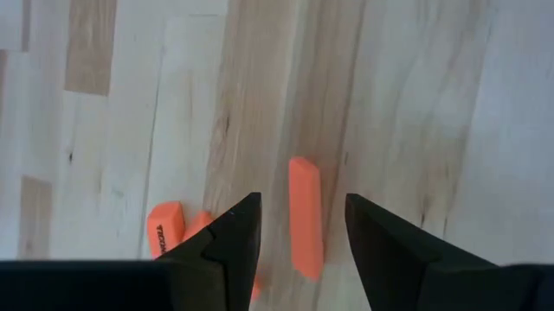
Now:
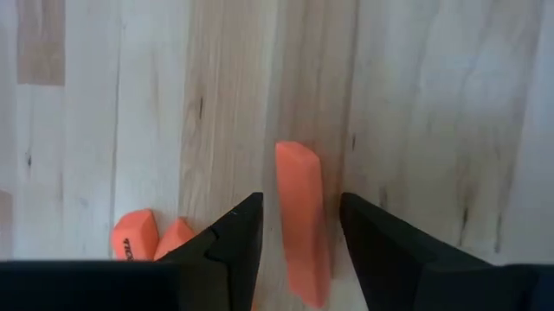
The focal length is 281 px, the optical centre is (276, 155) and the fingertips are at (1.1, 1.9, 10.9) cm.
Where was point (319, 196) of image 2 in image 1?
[319, 197]
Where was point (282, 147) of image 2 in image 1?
[293, 161]
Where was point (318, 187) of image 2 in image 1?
[319, 190]
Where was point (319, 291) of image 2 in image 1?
[315, 271]
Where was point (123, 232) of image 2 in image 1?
[156, 220]
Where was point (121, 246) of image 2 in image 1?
[155, 231]
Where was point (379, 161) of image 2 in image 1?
[364, 173]
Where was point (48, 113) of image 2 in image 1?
[91, 118]
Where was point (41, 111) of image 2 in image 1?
[85, 115]
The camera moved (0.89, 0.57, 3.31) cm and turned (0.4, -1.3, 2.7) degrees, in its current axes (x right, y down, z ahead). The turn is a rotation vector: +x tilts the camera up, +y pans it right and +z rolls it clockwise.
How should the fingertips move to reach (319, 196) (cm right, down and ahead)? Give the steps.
Match in image 1: (319, 197)
Lens distortion: small
Without the rotation = (319, 197) rotated by (-0.4, 1.3, -2.7) degrees = (328, 197)
Parallax in x = 328 - 319 = 9 px, too small to triangulate
Depth by eye ≈ 9.9 cm
Right of the camera = (x - centre x) * depth / focal length = (319 - 276) * 9.9 / 281 = 1.5 cm
Down from the camera = (y - centre y) * depth / focal length = (196 - 155) * 9.9 / 281 = 1.4 cm
Offset = (right, down, depth) - fingertips = (1.5, 1.4, 9.9) - (1.1, 1.9, 10.9) = (0.4, -0.5, -1.0) cm
Is that point where the fingertips would close? yes
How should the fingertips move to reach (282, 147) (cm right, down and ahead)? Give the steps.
Match in image 1: (293, 161)
Lens distortion: small
Without the rotation = (293, 161) rotated by (-0.4, 1.3, -2.7) degrees = (300, 162)
Parallax in x = 300 - 282 = 18 px
Pixels from centre = 300 - 276 = 24 px
Depth = (focal length * move right - pixels from centre * move ahead) / parallax = (281 * 0.89 - 24 * 3.31) / 18 = (250.09 - 79.44) / 18 = 170.65 / 18 = 9.5 cm
Right of the camera = (x - centre x) * depth / focal length = (282 - 276) * 9.5 / 281 = 0.2 cm
Down from the camera = (y - centre y) * depth / focal length = (147 - 155) * 9.5 / 281 = -0.3 cm
Offset = (right, down, depth) - fingertips = (0.2, -0.3, 9.5) - (1.1, 1.9, 10.9) = (-0.9, -2.2, -1.4) cm
Is that point where the fingertips would close? no
